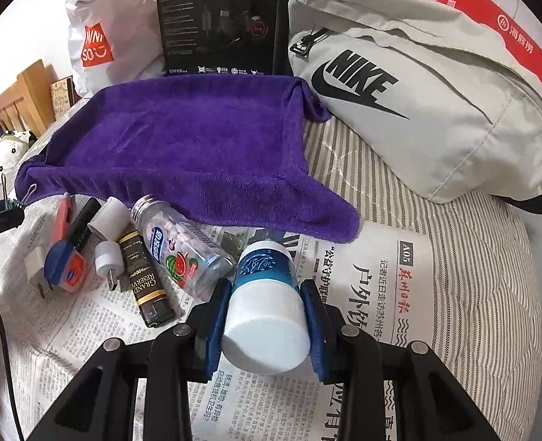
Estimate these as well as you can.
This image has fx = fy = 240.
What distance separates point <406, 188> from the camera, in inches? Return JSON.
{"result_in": 8.8}
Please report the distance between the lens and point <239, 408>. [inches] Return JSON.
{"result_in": 4.2}
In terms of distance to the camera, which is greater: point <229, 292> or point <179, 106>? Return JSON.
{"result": "point <179, 106>"}
